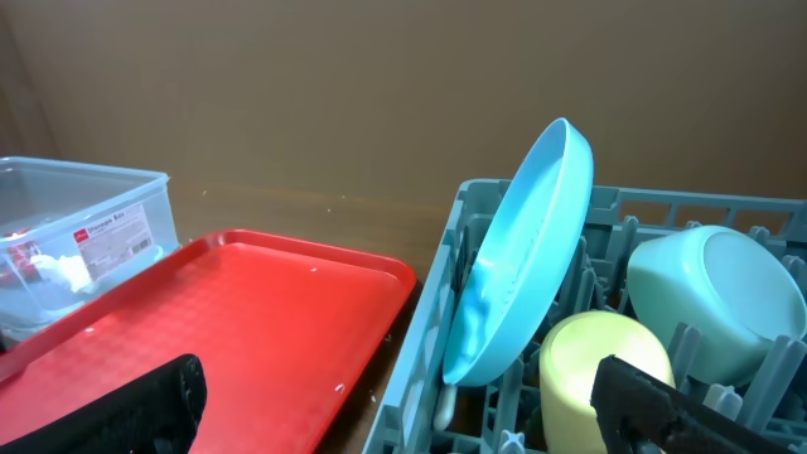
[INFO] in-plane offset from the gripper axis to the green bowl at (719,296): 8 inches to the right, 3 inches down
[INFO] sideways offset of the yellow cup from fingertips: 3 inches to the right
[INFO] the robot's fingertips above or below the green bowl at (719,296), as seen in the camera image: below
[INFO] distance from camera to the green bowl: 10 inches
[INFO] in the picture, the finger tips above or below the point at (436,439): above
